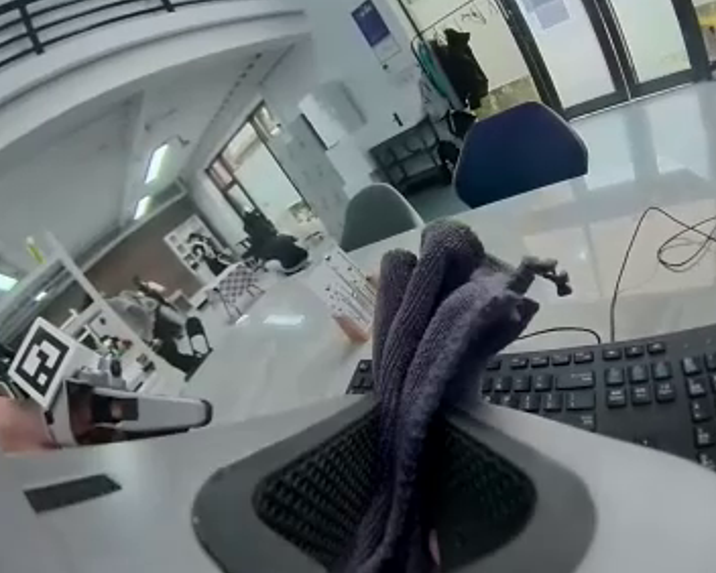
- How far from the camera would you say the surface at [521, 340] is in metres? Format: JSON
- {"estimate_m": 0.315}
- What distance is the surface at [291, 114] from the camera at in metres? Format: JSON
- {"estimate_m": 3.846}
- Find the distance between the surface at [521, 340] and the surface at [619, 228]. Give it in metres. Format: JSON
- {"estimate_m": 0.219}
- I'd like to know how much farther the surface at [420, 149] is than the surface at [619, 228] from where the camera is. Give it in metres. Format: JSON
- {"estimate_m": 2.820}
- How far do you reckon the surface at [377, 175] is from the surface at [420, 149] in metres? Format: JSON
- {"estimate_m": 0.606}
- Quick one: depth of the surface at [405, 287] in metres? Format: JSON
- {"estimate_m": 0.109}
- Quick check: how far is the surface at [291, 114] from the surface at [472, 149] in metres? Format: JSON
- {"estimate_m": 3.740}
